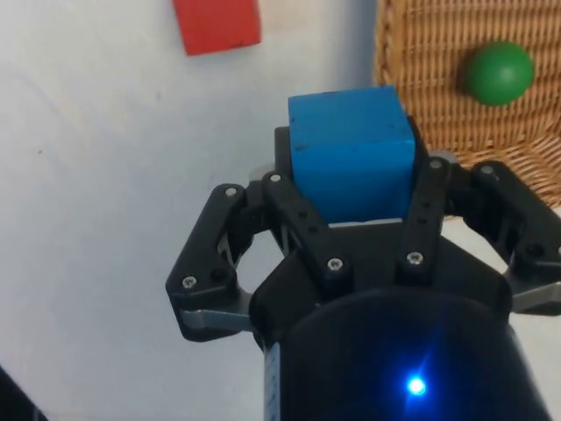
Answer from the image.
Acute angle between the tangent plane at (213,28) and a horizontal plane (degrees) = 1
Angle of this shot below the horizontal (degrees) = 54
